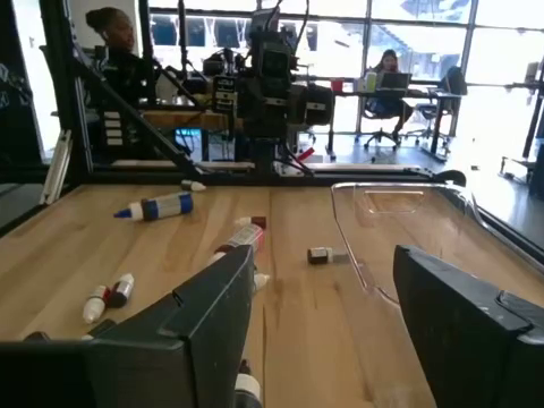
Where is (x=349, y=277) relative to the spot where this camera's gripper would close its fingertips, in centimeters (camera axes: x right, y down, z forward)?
(7.6, 7.0, 33.6)

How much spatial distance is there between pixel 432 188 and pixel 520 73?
14.590ft

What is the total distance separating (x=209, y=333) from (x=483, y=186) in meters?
4.150

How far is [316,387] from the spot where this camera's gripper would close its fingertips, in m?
0.225

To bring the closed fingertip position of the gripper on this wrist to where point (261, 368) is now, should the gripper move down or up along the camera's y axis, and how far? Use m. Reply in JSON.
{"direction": "down", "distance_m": 0.120}

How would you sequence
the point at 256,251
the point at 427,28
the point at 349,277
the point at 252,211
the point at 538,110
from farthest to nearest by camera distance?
the point at 427,28, the point at 538,110, the point at 252,211, the point at 256,251, the point at 349,277

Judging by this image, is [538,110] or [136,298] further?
[538,110]

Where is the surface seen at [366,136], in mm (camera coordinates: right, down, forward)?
(1211, -861, 4650)

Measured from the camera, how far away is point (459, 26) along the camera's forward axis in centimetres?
409.5

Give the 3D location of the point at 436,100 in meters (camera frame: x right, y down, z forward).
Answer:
(2.009, -1.264, 4.355)

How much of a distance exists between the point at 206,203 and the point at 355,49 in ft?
13.642

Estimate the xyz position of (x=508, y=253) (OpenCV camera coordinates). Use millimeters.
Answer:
(335, 70, 499)

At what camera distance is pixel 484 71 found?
164.59 inches

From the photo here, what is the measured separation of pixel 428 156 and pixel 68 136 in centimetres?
407.2

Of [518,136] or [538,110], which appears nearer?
[538,110]

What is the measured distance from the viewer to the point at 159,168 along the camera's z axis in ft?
2.629

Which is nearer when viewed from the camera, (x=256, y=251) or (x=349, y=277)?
(x=349, y=277)

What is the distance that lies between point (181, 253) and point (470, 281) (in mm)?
452

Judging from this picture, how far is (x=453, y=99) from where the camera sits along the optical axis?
4326mm

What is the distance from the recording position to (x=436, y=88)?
14.175 feet

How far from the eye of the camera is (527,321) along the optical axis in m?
0.059

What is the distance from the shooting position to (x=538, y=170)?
10.806 ft

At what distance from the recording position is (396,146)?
4418mm

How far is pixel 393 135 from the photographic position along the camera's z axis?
4.471 metres

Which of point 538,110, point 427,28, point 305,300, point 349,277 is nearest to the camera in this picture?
point 305,300

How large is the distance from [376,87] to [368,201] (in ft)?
13.005

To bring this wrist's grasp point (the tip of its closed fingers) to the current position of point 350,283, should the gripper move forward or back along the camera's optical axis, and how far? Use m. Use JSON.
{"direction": "forward", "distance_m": 0.322}
